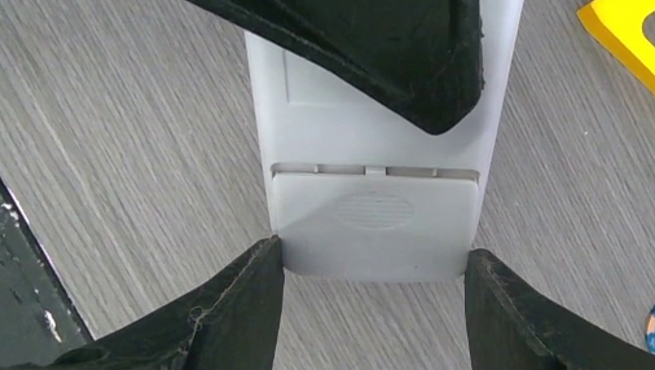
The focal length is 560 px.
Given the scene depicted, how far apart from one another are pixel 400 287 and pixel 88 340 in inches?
5.70

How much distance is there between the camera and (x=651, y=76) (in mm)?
252

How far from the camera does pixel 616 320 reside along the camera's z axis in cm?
26.7

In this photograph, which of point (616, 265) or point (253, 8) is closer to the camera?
point (253, 8)

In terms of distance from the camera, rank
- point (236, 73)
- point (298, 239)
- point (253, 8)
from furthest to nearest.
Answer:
point (236, 73) → point (298, 239) → point (253, 8)

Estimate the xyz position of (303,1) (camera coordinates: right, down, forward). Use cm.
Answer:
(-0.4, -2.9, 9.1)

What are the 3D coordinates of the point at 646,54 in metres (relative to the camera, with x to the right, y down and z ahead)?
(0.149, -0.061, 0.246)

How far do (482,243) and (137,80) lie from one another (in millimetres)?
176

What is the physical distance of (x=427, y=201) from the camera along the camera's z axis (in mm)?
129

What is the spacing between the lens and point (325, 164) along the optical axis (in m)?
0.126

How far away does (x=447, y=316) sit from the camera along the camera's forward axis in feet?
0.872

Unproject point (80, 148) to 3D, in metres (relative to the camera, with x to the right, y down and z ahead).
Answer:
(-0.109, -0.016, 0.262)

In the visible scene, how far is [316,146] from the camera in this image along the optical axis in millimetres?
123

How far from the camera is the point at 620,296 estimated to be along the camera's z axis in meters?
0.266

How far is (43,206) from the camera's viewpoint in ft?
0.862

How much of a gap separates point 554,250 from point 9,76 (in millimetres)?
263

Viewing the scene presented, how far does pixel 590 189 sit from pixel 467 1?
0.684 feet

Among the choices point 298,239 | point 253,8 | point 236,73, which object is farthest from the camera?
point 236,73

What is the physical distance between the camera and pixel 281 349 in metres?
0.266

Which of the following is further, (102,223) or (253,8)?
(102,223)

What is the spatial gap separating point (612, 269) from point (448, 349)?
9.2 centimetres
